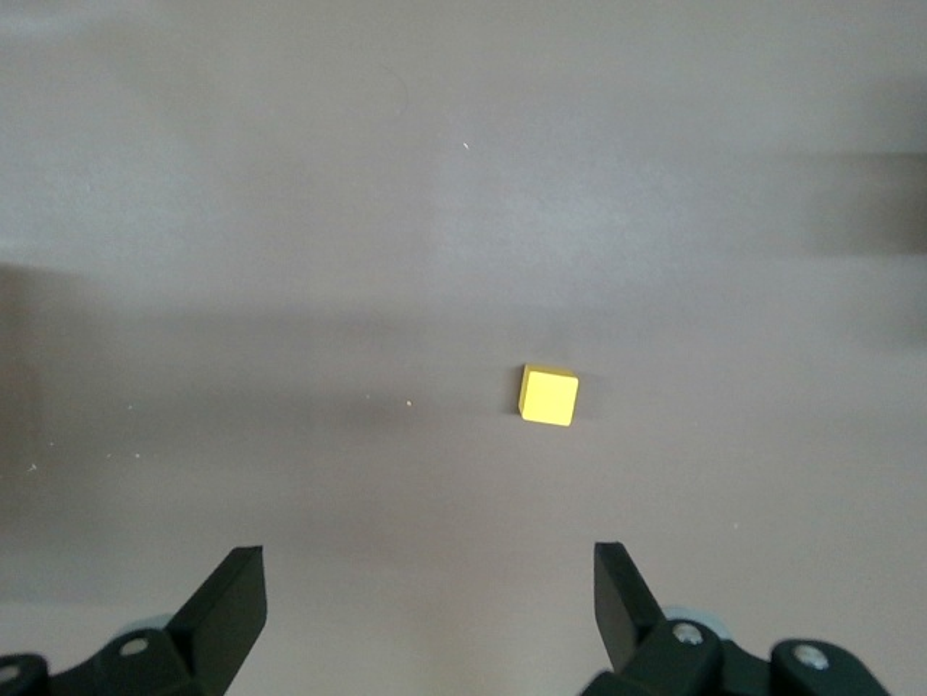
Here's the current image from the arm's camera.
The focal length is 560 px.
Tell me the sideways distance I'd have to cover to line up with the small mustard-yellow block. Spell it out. right by nine centimetres
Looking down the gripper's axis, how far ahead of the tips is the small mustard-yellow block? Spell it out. thirty-nine centimetres
